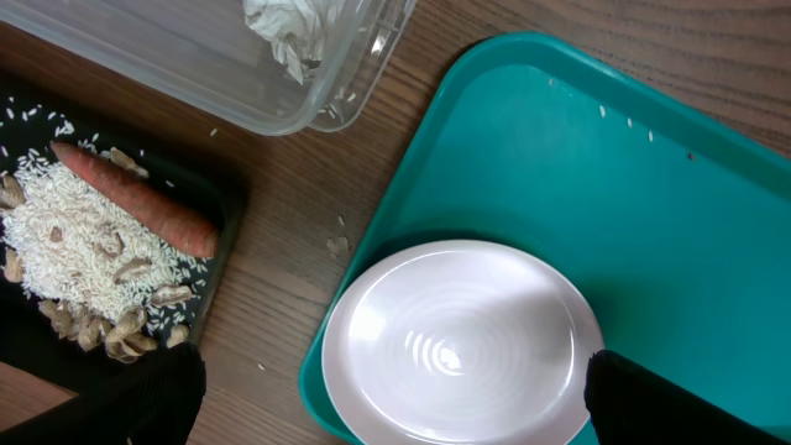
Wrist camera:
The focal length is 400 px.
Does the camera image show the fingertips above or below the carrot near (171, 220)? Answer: Below
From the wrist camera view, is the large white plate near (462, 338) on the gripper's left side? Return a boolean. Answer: False
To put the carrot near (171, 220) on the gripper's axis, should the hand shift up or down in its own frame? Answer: Down
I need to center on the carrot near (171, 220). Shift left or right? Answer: Left
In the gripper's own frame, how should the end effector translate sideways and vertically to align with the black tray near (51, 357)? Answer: Left: 26.6 cm / down: 15.5 cm
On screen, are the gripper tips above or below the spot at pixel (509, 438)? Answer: Above
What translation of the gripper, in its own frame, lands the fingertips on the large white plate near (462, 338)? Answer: Right: 4.7 cm / down: 12.6 cm / forward: 15.0 cm
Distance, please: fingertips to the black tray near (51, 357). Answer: ~34.6 cm
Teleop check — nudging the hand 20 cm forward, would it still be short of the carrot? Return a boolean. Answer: False
